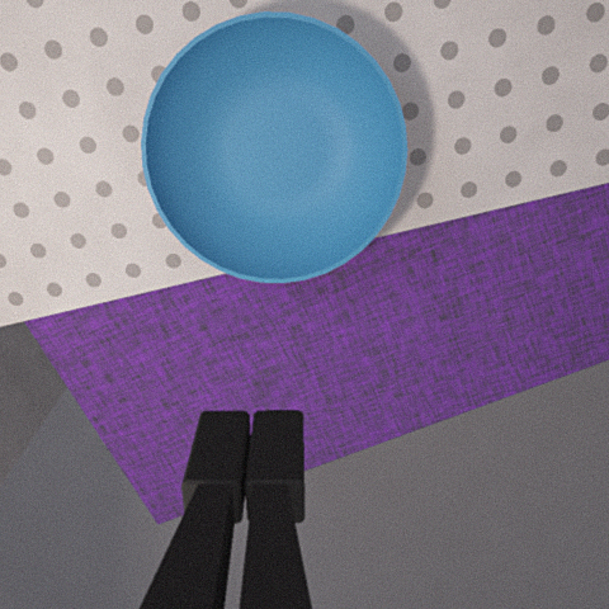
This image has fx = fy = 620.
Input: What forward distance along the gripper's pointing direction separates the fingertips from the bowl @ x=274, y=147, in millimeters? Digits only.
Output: 325
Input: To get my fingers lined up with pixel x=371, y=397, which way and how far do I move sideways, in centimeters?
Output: 6.9 right
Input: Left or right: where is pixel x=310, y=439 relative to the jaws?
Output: right
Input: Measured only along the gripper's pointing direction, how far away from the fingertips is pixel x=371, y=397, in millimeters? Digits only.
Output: 328
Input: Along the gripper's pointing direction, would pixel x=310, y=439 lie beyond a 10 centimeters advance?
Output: Yes
